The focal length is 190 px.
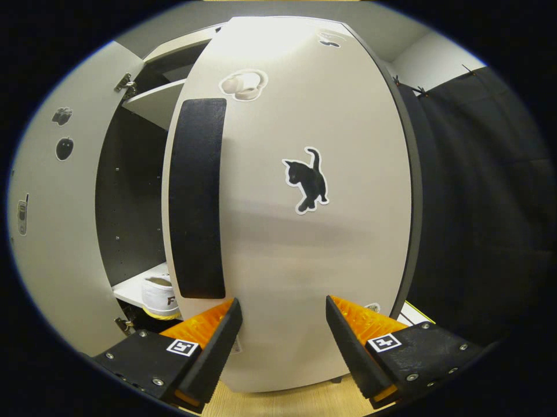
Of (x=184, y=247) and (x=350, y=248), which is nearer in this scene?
(x=184, y=247)

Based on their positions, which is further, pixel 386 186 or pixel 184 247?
pixel 386 186

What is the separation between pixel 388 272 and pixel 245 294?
5.74 inches

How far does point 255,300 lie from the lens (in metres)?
0.136

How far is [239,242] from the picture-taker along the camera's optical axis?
0.436 ft

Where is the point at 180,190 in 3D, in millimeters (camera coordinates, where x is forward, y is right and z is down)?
(113, -67, -14)

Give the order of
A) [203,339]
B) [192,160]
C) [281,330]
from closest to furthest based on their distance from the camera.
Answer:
[203,339] < [192,160] < [281,330]

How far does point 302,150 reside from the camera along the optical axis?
13.8 centimetres

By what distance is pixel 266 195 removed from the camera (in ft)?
0.443

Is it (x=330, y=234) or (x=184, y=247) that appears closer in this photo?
(x=184, y=247)

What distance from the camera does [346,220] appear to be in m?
0.146

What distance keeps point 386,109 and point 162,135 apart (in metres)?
0.548

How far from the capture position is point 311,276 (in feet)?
0.470

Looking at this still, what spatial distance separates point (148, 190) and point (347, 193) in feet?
1.552

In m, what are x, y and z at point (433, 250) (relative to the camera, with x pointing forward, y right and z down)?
(0.515, 0.611, 0.183)

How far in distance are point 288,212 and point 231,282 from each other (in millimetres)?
78

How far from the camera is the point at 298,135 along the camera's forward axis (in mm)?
138

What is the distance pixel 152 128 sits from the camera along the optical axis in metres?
0.366

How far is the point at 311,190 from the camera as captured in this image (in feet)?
0.461

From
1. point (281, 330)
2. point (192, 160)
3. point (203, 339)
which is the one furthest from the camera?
point (281, 330)

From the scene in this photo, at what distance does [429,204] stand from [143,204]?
963 millimetres

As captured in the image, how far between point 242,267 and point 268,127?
0.414 feet

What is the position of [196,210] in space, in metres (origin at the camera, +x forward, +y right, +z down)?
(0.116, -0.055, 0.001)
